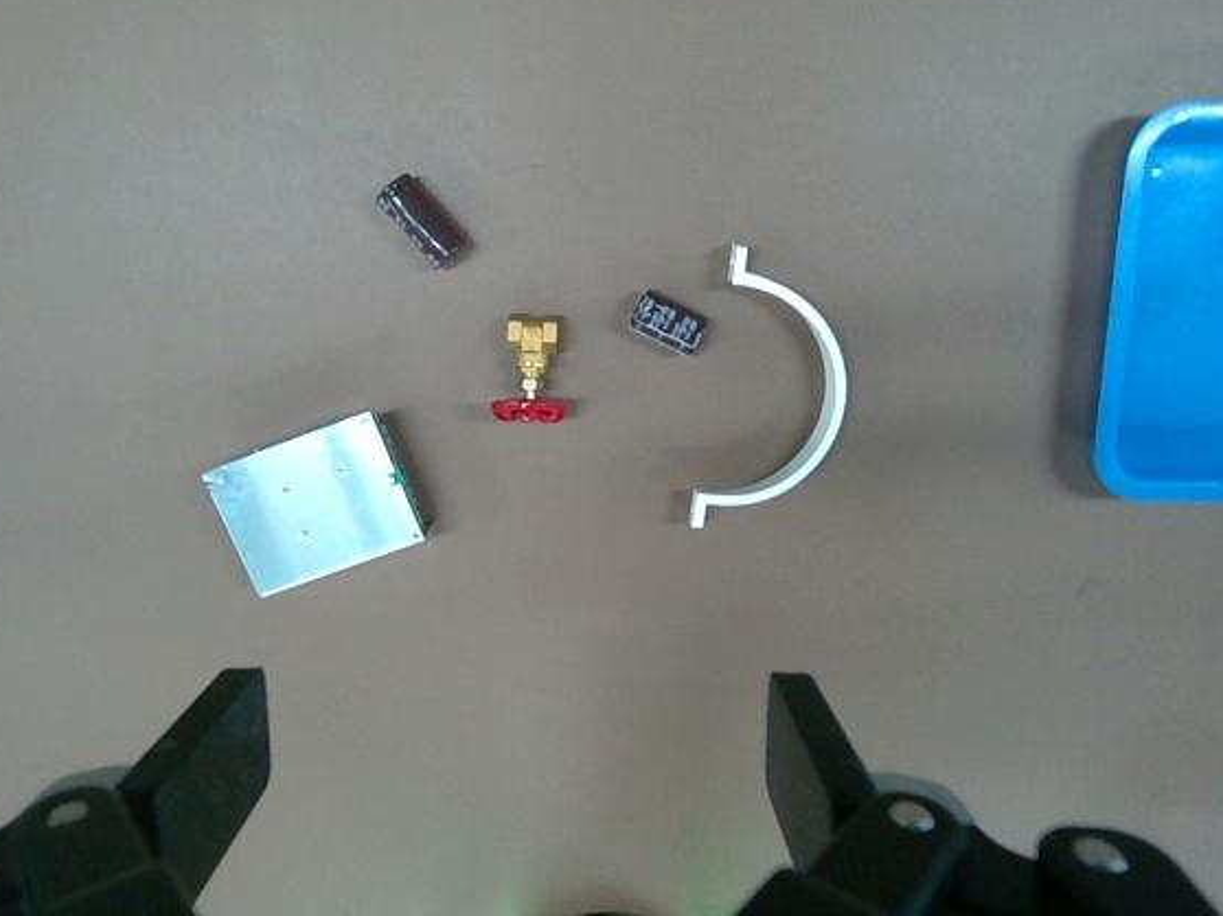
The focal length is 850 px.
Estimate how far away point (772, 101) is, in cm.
56.9
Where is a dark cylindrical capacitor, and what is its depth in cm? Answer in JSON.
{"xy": [404, 198], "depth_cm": 56.0}
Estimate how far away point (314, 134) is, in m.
0.579
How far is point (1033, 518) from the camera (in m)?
0.620
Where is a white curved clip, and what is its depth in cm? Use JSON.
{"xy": [809, 456], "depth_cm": 59.0}
